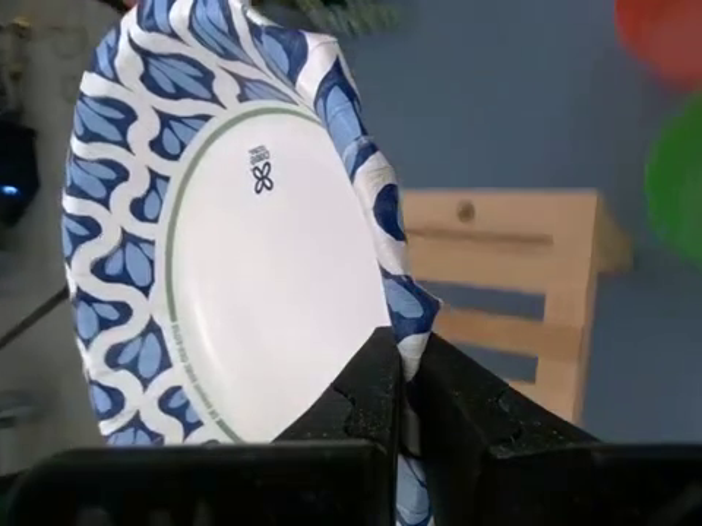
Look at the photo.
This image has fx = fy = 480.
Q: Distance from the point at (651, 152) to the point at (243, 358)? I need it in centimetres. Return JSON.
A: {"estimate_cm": 32.1}
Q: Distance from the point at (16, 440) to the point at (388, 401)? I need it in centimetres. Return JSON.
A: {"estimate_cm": 302.2}
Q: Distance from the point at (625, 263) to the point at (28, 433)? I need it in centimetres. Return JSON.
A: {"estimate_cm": 302.7}
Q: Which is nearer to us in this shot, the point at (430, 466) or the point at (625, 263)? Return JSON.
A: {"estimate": "point at (430, 466)"}
